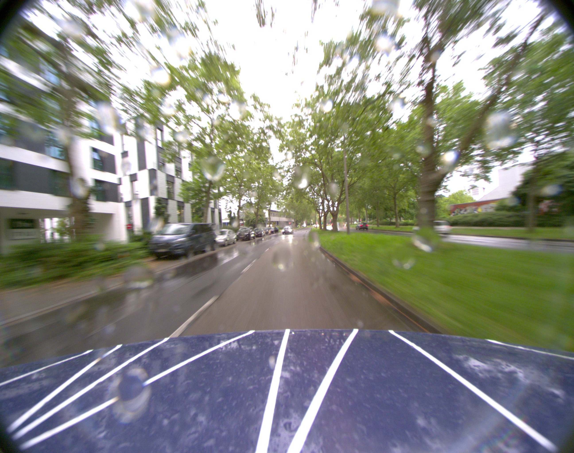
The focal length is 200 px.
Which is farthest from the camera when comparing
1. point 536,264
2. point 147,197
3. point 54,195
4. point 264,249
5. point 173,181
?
point 173,181

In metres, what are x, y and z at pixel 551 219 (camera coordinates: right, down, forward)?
(25.02, -0.91, 19.19)

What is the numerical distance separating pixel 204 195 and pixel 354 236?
50.5 ft

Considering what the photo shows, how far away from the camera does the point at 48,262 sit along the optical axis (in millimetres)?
6535

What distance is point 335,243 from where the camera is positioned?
11.6m

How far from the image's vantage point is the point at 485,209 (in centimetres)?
2813

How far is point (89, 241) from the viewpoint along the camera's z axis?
821 cm

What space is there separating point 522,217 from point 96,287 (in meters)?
35.3

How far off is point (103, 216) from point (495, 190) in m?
59.1

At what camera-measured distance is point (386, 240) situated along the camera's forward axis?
9.74m

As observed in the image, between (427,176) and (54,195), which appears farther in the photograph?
(54,195)

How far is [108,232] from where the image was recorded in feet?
69.5

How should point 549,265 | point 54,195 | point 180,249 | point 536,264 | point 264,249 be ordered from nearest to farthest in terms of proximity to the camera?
point 549,265 < point 536,264 < point 180,249 < point 264,249 < point 54,195

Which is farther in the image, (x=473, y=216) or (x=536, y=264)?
(x=473, y=216)

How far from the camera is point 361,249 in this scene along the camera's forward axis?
835 cm

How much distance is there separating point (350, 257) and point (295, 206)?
69.6m

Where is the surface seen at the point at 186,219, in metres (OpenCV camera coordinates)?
(-17.30, -1.48, 34.19)

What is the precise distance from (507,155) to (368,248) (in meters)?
20.8

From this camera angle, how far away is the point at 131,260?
8.40m

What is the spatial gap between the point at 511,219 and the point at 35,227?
46.8 m

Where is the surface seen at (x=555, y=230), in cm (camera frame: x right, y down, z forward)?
(1899, 14, 1433)

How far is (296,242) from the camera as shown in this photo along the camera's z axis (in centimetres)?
1674

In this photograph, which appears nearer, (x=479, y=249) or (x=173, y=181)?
(x=479, y=249)
